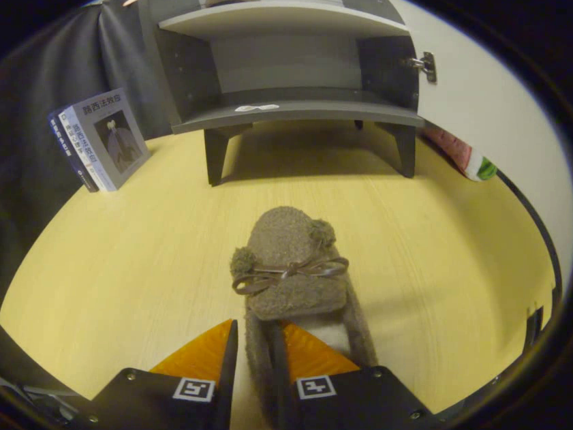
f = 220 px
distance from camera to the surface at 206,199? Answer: That's 33.0 cm.
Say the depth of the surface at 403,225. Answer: Around 26.7 cm.
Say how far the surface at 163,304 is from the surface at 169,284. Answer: My estimate is 2.9 cm.
